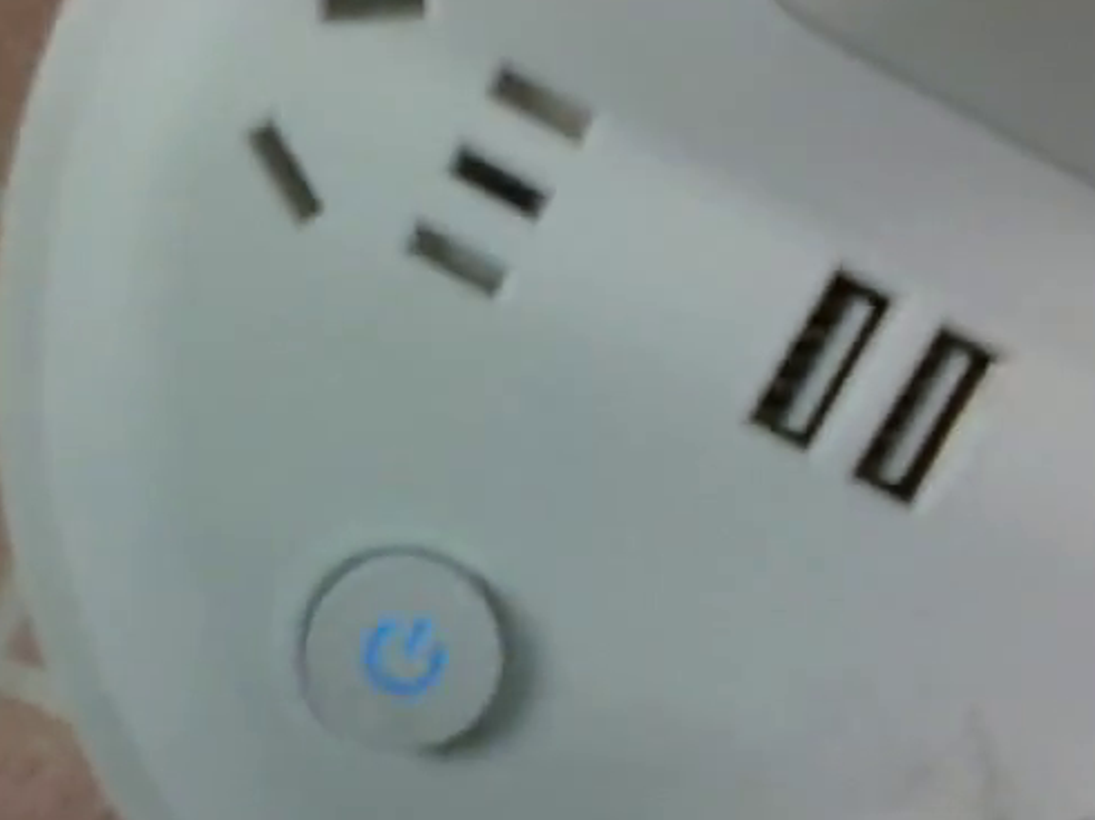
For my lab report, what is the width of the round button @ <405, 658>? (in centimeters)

I'd put it at 1.5 cm.

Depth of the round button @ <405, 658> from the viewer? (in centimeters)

Roughly 15.1 cm.

